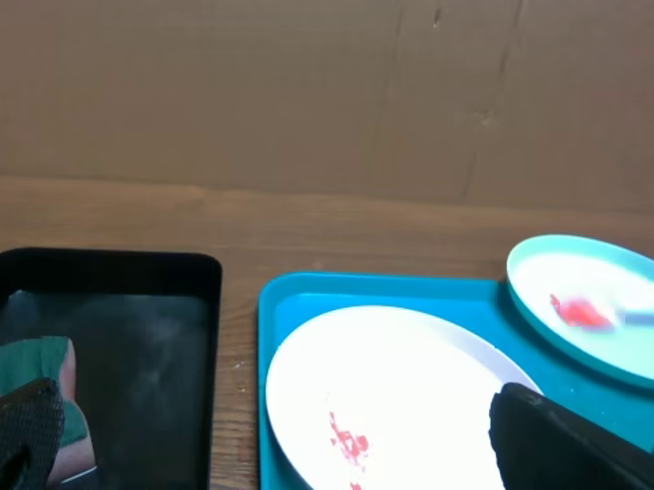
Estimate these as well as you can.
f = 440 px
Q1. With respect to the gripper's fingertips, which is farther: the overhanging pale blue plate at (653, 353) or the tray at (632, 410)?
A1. the overhanging pale blue plate

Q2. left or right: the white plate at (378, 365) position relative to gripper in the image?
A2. right

